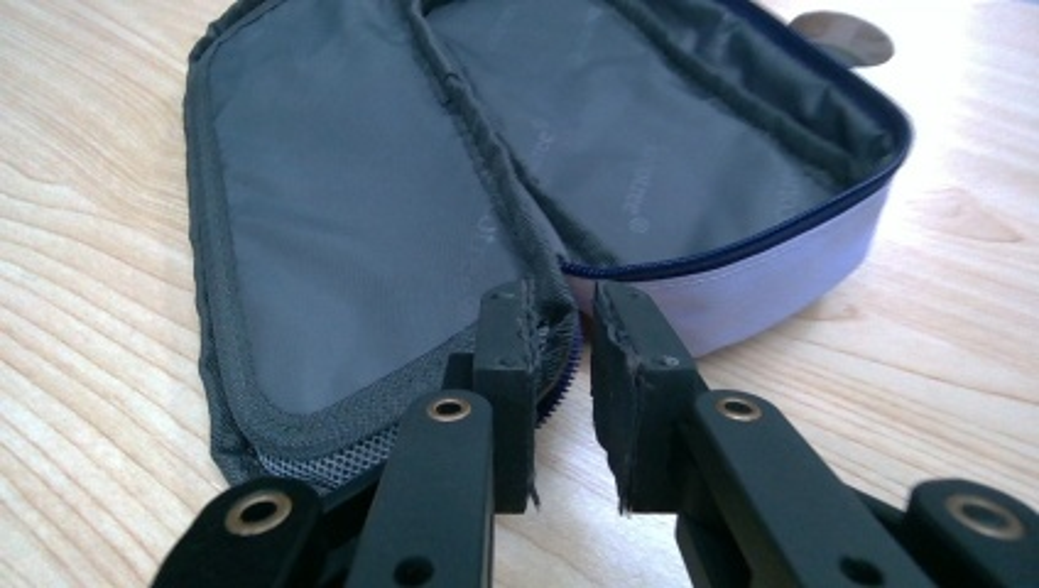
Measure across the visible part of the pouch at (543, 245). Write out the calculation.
True span ≈ 21.2 cm
Edge pixels: (194, 245), (866, 245)
Span in the image = 866 − 194 = 672 px
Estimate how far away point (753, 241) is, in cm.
11.8
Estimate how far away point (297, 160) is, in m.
0.202
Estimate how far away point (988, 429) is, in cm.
15.0
